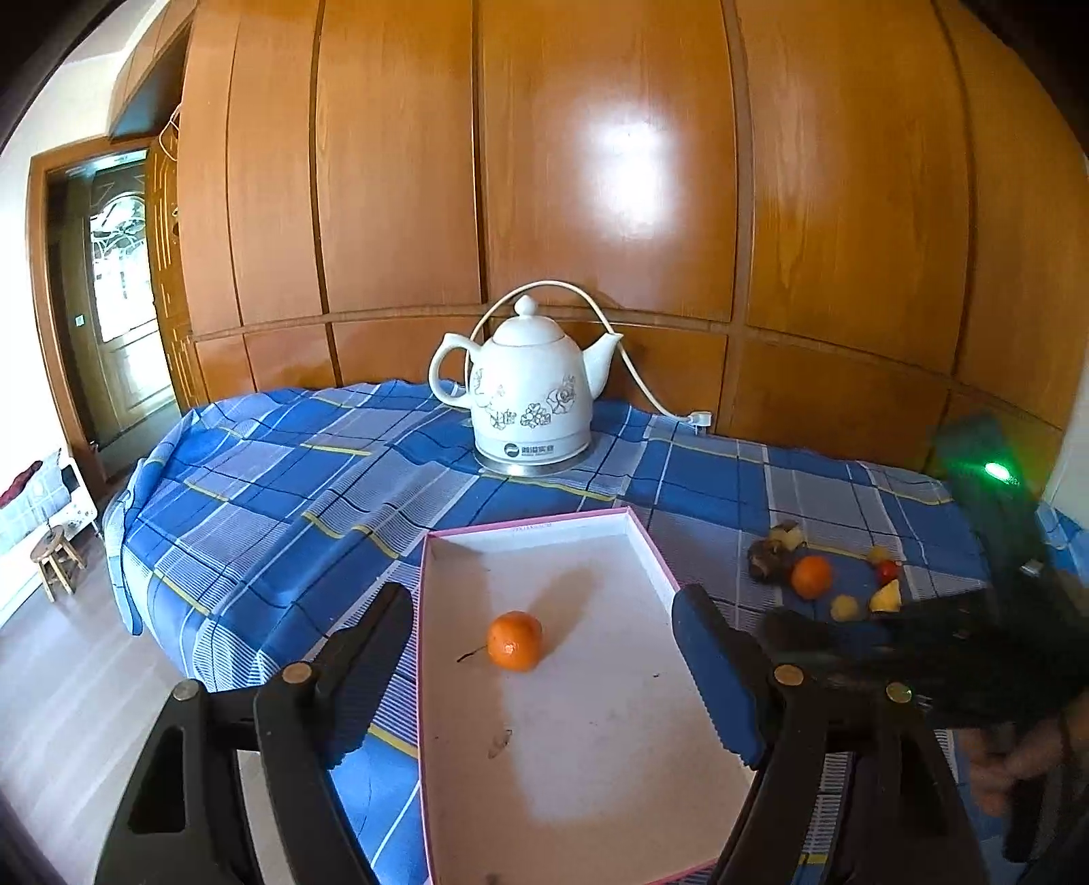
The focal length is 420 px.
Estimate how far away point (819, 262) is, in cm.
41.6
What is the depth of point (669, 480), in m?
0.469
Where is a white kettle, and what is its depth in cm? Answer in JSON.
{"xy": [531, 395], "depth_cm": 44.7}
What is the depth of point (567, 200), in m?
0.502
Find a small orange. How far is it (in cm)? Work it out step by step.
Location: (516, 634)
Opposite edges: (486, 640), (541, 640)
Size in pixels = 541 − 486 = 55 px
Real size ≈ 3.5 cm
Distance from the camera = focal length × real size ÷ size in pixels = 420 × 3.5 ÷ 55 = 26.7 cm
